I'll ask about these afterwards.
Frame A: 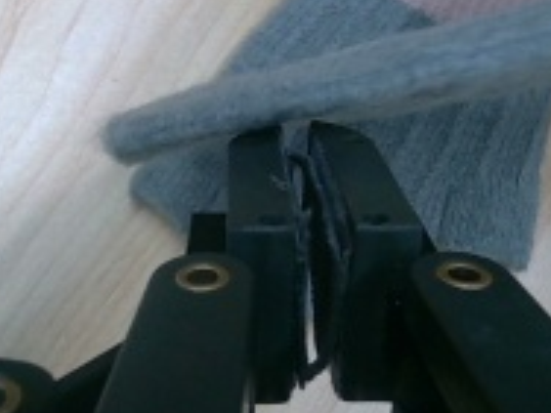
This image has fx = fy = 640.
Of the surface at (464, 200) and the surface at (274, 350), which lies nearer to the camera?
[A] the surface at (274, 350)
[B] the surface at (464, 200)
A
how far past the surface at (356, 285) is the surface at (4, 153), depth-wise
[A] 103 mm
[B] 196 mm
A
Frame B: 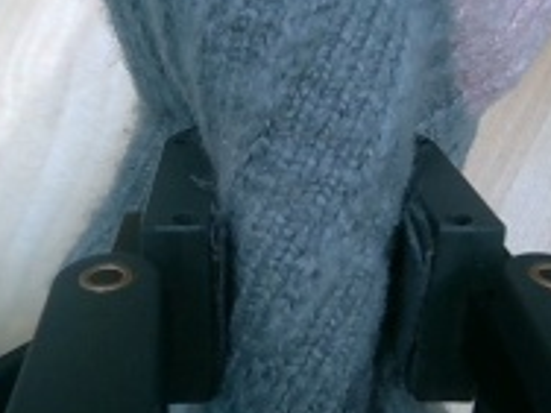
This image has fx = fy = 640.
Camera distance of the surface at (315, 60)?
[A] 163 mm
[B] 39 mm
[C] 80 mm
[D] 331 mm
C
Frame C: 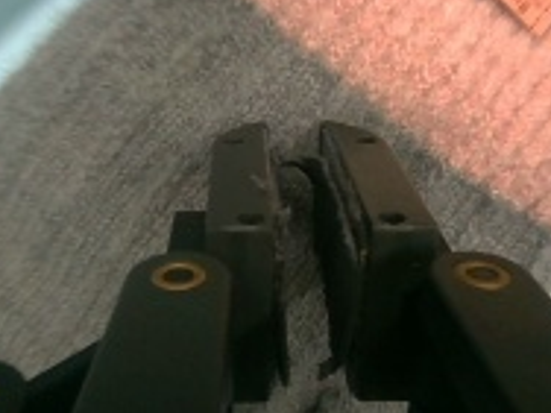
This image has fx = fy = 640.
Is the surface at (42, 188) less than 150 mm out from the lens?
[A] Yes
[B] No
A
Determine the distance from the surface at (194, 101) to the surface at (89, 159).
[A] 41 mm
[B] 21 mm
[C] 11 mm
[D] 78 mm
B
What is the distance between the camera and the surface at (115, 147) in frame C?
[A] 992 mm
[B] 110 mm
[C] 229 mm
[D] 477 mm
B
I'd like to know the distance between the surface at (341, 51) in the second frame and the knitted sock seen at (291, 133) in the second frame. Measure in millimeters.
12 mm.
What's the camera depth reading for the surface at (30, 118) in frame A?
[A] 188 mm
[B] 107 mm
A
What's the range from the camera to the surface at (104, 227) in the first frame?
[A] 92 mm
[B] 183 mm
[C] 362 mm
B
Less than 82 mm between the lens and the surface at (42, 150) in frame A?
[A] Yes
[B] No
B
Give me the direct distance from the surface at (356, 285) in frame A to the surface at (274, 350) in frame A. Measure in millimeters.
14 mm.
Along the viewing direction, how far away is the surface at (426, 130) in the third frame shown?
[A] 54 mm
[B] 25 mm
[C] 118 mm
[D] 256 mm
C
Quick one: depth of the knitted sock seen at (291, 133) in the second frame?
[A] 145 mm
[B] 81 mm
B
